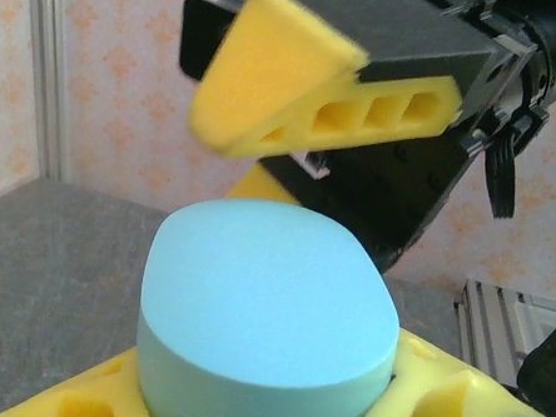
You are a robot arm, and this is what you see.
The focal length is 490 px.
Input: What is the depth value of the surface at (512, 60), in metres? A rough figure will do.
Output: around 0.13 metres
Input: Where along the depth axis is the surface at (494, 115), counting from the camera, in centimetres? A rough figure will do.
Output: around 16 centimetres
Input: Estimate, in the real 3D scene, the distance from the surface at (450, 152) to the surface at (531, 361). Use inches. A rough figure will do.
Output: around 14 inches
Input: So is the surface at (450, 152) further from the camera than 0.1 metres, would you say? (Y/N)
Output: Y
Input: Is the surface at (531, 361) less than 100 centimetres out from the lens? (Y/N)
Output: Y
